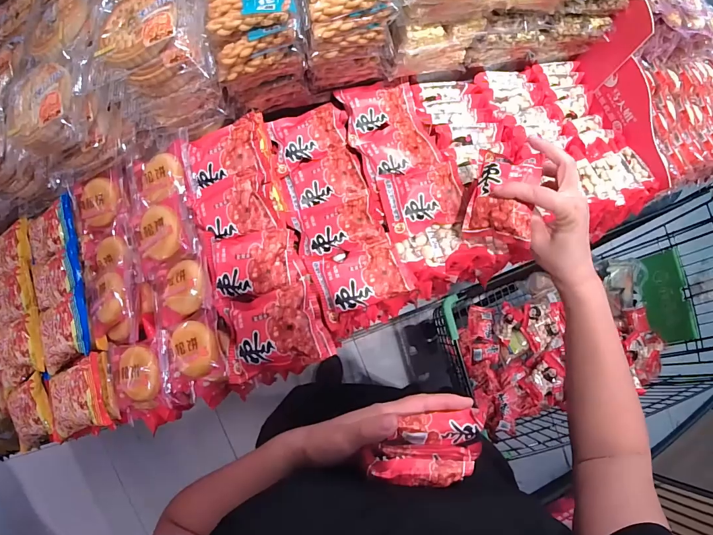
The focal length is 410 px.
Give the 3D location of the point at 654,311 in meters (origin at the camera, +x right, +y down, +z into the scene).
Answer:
(0.815, 0.126, 0.895)

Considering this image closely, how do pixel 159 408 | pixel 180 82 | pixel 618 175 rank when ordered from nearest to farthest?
pixel 180 82, pixel 159 408, pixel 618 175

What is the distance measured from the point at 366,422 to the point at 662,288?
3.267ft

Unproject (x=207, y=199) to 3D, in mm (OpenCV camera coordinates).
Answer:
(-158, -69, 402)

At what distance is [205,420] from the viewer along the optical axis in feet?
4.661

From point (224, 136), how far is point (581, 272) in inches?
15.62

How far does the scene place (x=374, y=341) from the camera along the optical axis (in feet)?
4.763

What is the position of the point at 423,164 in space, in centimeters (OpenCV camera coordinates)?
(7.7, -12.3, 46.6)

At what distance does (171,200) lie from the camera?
38.3cm

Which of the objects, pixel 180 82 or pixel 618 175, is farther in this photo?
pixel 618 175

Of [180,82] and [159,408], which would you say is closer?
[180,82]

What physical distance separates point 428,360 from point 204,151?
122.4 cm

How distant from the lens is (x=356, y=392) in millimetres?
1484

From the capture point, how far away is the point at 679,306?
822 millimetres

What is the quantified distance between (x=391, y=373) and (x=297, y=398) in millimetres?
388

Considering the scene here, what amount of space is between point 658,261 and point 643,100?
0.642 metres

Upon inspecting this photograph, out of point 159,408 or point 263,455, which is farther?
point 159,408

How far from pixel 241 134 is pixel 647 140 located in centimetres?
54.6

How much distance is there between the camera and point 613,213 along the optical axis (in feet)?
1.555

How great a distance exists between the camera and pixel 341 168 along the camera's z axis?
46.6 cm

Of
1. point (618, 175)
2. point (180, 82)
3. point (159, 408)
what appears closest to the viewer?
point (180, 82)

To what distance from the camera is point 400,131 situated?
47.4cm

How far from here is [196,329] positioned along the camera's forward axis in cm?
38.1
